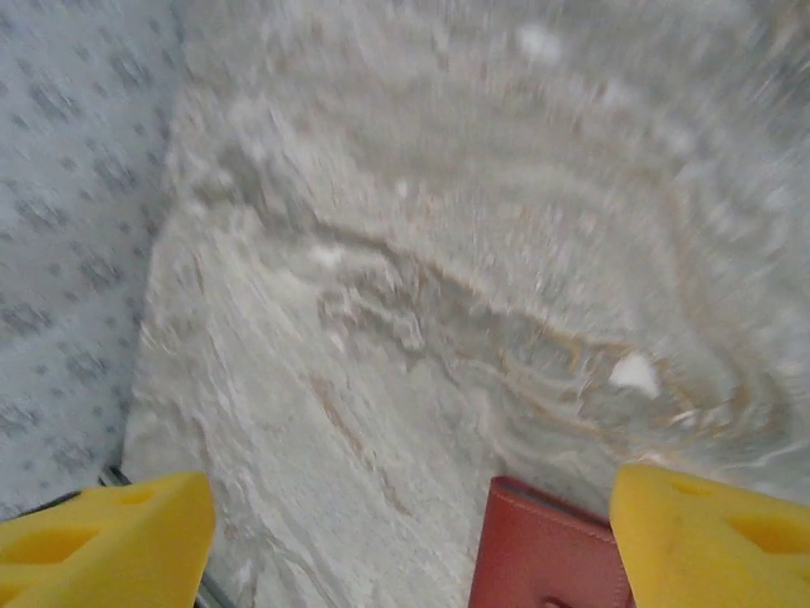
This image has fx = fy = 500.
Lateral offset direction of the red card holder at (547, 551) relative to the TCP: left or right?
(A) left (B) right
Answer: B
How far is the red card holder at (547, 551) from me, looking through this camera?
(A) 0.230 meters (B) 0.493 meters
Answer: A
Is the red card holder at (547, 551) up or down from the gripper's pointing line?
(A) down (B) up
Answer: A
